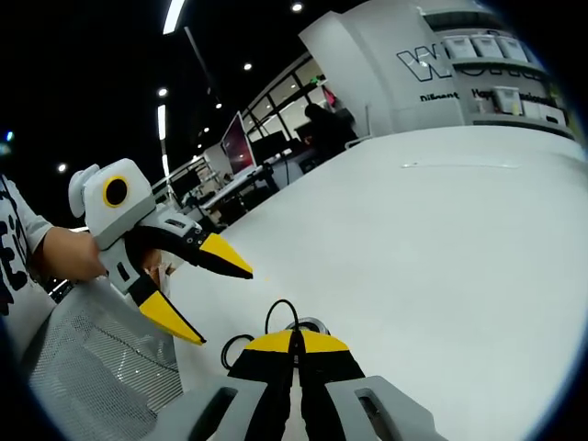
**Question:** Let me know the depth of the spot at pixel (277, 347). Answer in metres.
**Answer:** 0.078 m or so.

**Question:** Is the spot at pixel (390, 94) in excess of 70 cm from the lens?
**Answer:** Yes

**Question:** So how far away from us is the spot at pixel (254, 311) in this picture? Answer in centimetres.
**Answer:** Roughly 21.5 cm from the viewpoint.

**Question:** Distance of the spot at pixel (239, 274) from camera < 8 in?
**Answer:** Yes

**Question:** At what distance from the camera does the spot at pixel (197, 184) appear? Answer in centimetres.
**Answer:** Roughly 297.4 cm.

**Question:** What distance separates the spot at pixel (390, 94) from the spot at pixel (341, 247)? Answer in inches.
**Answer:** 84.2 in

